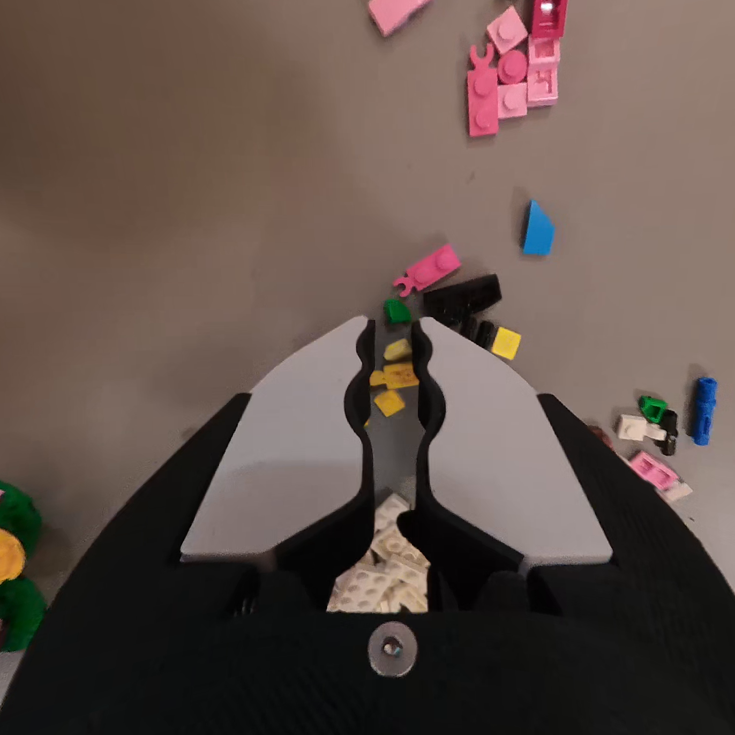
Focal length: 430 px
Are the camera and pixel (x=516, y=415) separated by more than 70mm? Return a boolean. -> True
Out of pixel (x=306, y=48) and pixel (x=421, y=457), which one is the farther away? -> Pixel (x=306, y=48).
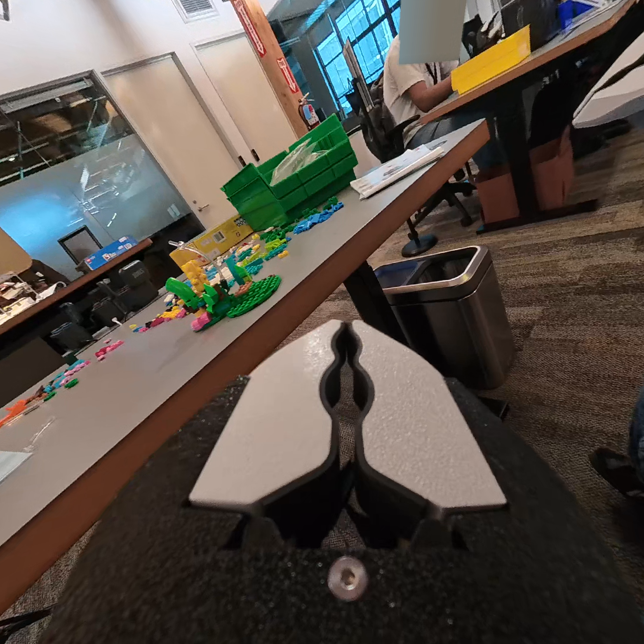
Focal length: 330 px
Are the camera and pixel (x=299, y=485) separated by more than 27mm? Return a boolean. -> True
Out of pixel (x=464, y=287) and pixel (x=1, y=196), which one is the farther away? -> Pixel (x=1, y=196).
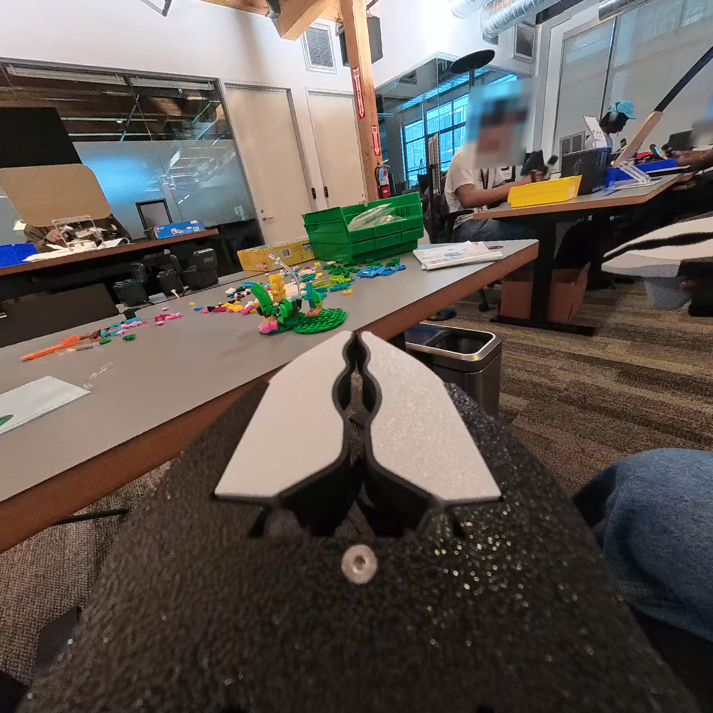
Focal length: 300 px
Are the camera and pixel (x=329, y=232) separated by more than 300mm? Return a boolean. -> True
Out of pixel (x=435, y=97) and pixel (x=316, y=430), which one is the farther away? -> Pixel (x=435, y=97).
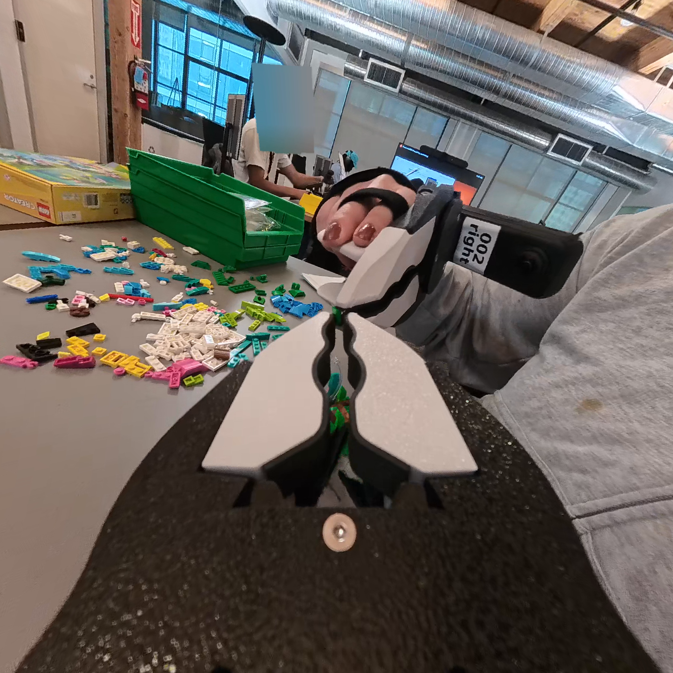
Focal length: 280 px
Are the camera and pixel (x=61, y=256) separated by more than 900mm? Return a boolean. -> False
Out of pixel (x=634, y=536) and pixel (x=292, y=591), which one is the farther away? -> Pixel (x=634, y=536).
